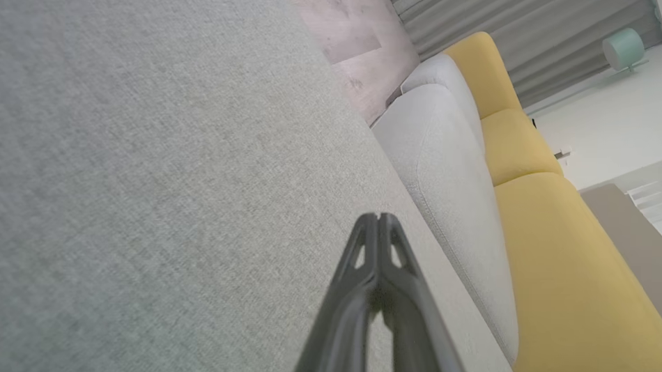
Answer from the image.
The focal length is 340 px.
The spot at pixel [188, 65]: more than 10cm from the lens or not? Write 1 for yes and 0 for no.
1
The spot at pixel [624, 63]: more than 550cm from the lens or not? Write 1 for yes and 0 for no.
0
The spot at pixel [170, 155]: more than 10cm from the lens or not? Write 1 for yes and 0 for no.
1
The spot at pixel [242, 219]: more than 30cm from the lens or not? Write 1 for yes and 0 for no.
0
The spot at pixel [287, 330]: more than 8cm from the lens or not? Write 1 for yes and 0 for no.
1
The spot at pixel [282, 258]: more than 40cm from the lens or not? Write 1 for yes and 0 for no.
0
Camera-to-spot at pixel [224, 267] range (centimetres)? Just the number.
16
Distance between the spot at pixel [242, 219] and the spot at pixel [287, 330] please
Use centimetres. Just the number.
6
